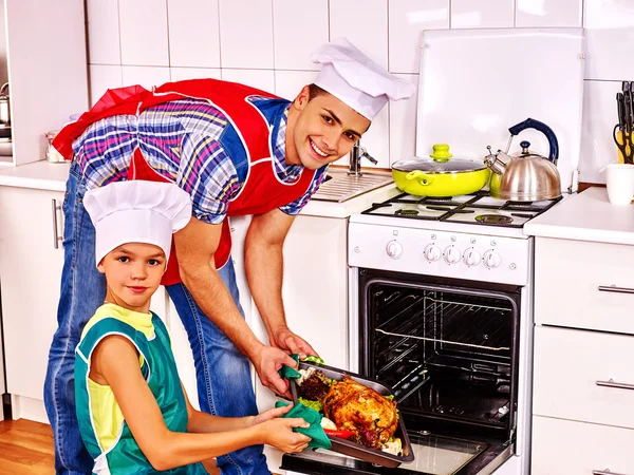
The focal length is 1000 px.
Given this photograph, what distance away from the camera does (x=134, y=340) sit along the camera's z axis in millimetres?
1799

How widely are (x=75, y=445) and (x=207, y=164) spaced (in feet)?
2.96

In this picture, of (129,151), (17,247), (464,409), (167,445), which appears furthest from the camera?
(17,247)

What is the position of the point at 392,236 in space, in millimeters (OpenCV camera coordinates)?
(198, -1, 2611)

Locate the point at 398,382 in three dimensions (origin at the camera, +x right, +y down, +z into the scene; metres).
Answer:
(0.23, 0.41, 2.80)

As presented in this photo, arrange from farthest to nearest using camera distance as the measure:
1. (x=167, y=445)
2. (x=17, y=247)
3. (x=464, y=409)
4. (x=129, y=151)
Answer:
(x=17, y=247)
(x=464, y=409)
(x=129, y=151)
(x=167, y=445)

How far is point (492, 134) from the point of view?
296 cm

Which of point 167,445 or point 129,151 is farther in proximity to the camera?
point 129,151

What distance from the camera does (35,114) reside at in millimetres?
3416

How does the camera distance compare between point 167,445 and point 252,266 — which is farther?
point 252,266

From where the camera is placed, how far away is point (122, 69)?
3.62 meters

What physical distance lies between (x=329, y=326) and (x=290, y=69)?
0.96 m

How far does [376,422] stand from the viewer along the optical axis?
6.66ft

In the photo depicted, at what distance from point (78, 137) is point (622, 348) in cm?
139

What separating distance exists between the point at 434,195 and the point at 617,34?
683mm

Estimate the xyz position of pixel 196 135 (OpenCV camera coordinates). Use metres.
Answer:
(-0.25, -0.21, 2.05)

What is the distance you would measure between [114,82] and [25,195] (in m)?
0.67

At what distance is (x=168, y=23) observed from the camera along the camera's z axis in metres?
3.48

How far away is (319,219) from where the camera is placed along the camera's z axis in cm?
272

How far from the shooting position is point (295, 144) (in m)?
2.08

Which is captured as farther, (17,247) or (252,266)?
(17,247)

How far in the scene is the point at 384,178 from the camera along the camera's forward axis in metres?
3.09

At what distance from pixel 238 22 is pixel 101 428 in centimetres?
187
